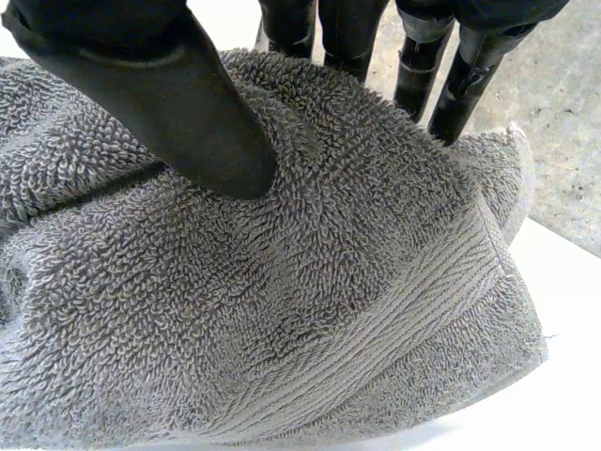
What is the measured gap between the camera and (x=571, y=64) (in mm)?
539

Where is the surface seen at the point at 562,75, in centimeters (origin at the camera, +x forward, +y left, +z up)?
(54.8, -39.7, 21.9)

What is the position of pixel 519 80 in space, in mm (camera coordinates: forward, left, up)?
(585, -355, 227)

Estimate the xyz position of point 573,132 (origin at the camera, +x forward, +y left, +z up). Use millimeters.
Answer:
(552, -416, 136)

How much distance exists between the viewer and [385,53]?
0.728m

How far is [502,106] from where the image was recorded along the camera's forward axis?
1.998ft

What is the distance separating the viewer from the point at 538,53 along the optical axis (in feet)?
1.846

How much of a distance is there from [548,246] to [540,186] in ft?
0.379

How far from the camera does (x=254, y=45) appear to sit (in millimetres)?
961

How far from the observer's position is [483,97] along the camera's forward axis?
0.628 metres

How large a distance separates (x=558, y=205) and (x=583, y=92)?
0.556 feet

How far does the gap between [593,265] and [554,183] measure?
0.136m

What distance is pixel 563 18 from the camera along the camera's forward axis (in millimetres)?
535

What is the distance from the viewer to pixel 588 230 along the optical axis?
1.846 ft

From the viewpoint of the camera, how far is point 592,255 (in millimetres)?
557

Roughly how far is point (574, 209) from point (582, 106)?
153 millimetres

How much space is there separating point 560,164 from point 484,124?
0.134 meters
